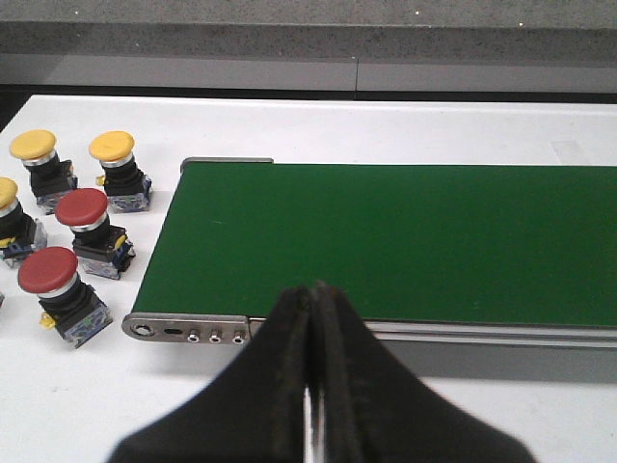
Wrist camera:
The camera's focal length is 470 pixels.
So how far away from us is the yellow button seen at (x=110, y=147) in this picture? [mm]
About 412 mm.

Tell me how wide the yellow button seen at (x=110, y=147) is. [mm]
About 36 mm.

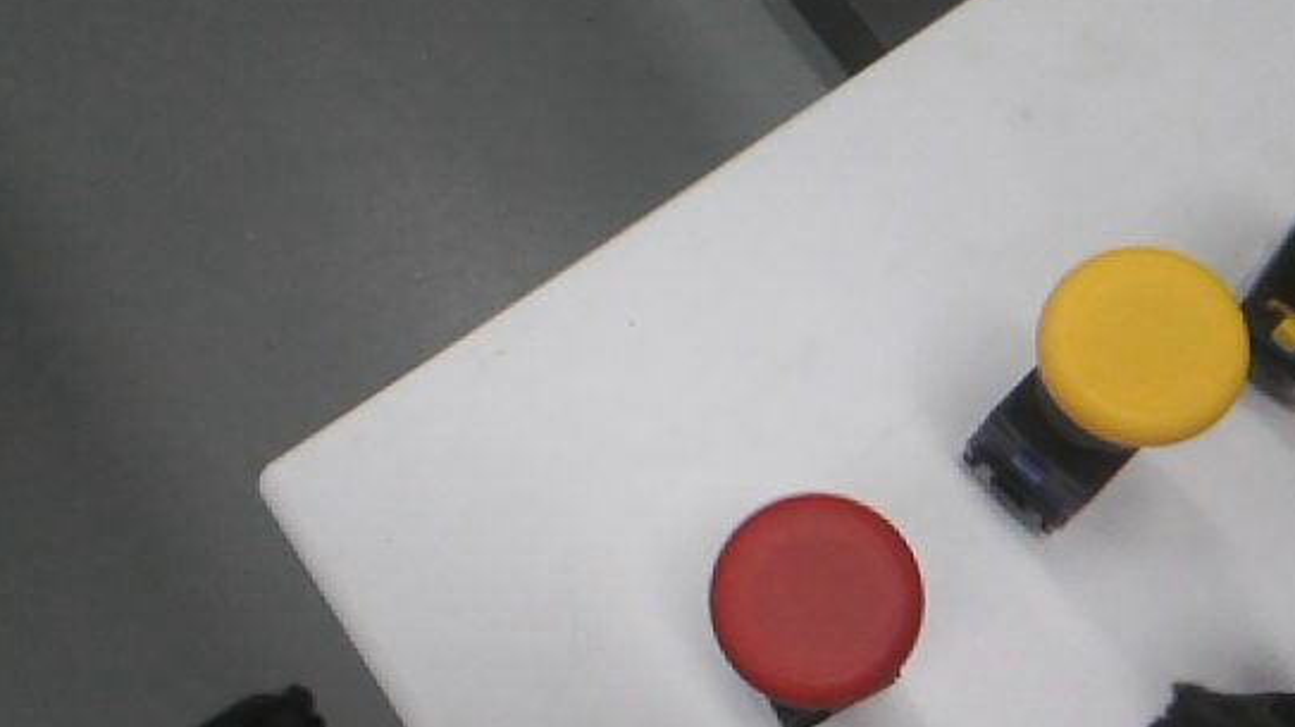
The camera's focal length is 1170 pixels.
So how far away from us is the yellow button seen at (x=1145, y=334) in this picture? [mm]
About 215 mm.

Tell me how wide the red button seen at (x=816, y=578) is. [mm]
About 37 mm.

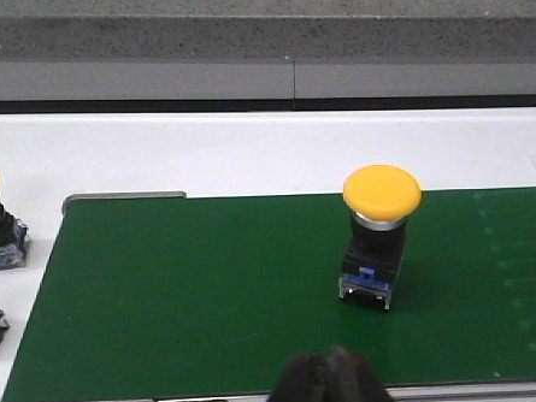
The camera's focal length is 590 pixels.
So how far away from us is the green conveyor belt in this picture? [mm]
About 336 mm.

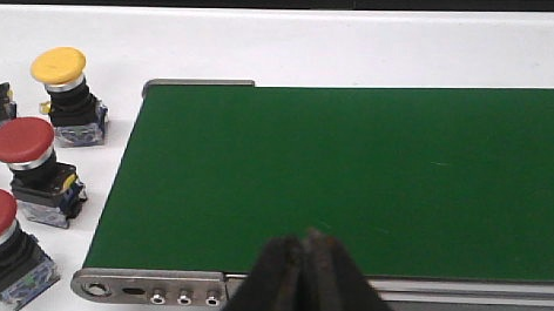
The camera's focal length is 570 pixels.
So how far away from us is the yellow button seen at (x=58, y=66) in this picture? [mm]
About 412 mm.

